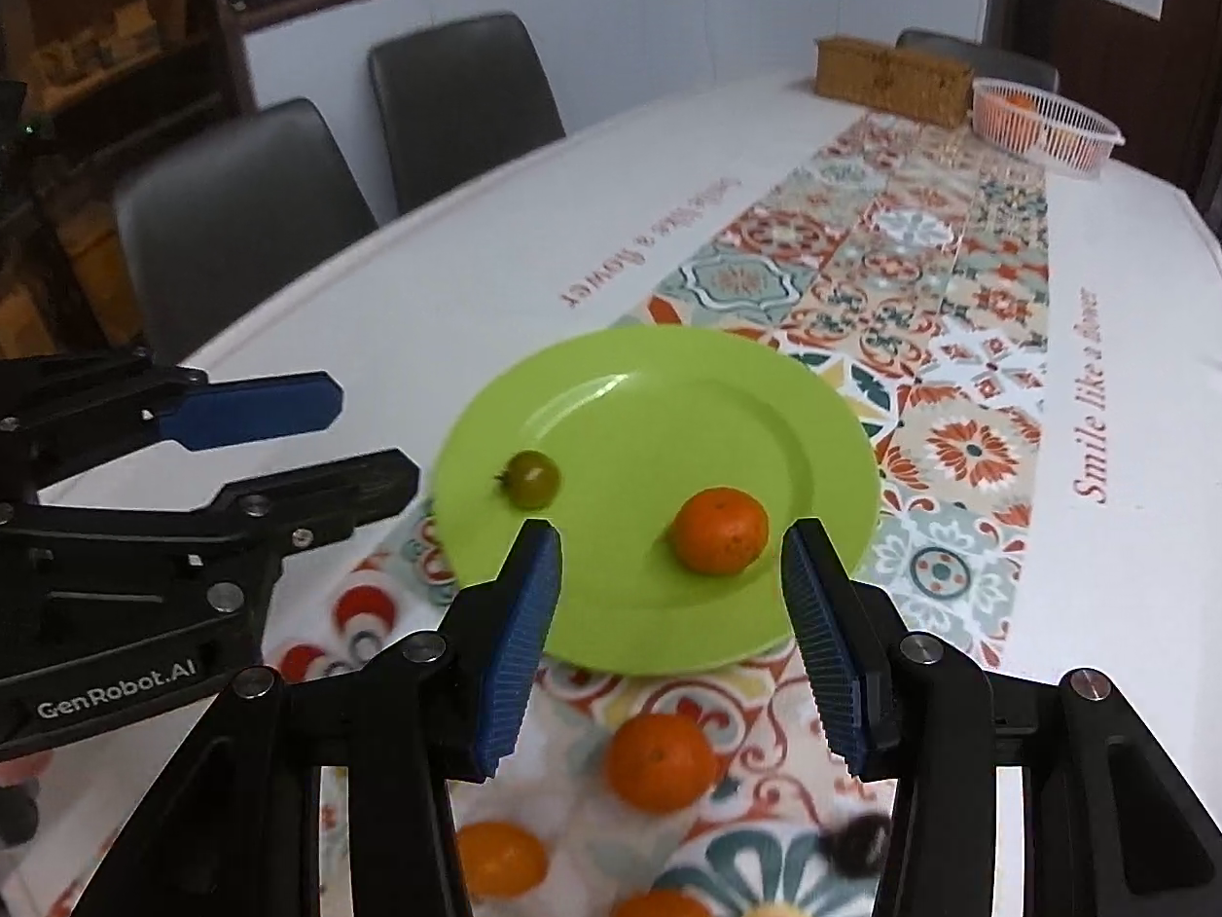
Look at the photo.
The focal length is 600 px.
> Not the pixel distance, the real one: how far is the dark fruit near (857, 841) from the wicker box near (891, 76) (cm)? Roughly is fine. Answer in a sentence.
The actual distance between the dark fruit near (857, 841) and the wicker box near (891, 76) is close to 97 cm.
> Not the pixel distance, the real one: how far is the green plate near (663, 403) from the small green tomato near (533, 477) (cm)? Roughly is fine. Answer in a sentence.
The actual distance between the green plate near (663, 403) and the small green tomato near (533, 477) is close to 10 cm.
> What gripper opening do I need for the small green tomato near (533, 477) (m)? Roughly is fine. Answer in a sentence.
The real width of the small green tomato near (533, 477) is roughly 0.03 m.
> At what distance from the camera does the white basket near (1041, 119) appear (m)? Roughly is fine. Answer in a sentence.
The white basket near (1041, 119) has a depth from the camera of 0.68 m.
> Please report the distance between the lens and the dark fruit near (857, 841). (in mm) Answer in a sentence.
From where the picture was taken, the dark fruit near (857, 841) is about 154 mm away.
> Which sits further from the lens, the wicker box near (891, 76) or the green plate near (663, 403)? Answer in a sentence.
Ranking the green plate near (663, 403) and the wicker box near (891, 76) by depth, the farther comes out as the wicker box.
